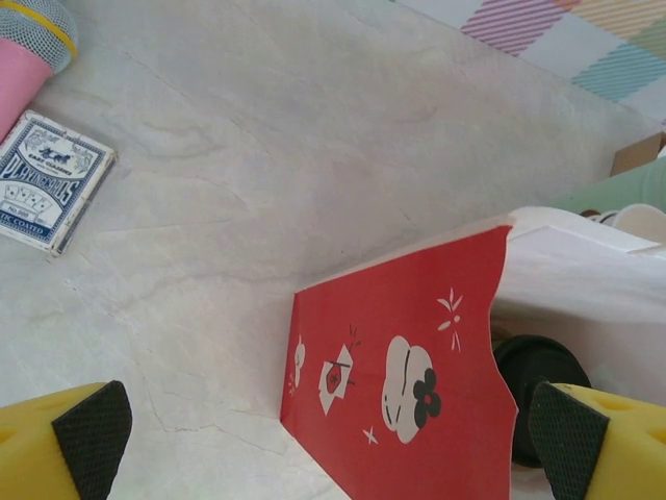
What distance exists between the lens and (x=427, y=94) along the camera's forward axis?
457 mm

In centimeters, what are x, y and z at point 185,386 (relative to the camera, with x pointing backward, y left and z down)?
(-31.5, 10.9, 10.5)

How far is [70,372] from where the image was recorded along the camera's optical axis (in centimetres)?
29.1

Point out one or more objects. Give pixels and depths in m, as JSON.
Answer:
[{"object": "playing-card pack", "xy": [52, 179], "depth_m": 0.296}]

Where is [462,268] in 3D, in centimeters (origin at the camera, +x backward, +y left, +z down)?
(-12.9, -4.3, 0.5)

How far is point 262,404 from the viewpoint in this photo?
33.2cm

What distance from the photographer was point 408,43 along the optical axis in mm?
462

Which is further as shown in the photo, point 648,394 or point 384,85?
point 384,85

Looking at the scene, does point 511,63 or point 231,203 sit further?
point 511,63

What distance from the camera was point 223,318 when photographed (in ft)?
1.10

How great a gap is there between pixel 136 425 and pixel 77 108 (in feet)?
0.83

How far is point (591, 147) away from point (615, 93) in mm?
94

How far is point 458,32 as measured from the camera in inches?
19.39

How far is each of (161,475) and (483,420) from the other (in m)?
0.28

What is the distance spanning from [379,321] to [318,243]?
20.3cm

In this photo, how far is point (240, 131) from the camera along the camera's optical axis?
0.37m

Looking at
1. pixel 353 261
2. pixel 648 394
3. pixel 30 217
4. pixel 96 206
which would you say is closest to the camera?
pixel 648 394

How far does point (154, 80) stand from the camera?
0.36m
